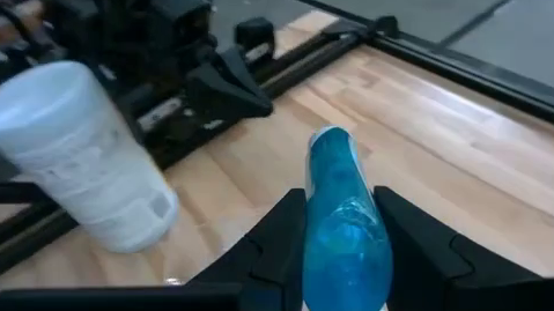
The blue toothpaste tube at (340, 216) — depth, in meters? 0.082 m.
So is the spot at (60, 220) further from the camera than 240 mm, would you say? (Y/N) Y.
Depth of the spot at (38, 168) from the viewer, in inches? 14.5 in.
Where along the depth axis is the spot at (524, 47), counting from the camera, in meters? 1.848 m.
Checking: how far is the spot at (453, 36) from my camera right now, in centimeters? 206.0 cm.
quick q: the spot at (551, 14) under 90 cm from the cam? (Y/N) N.
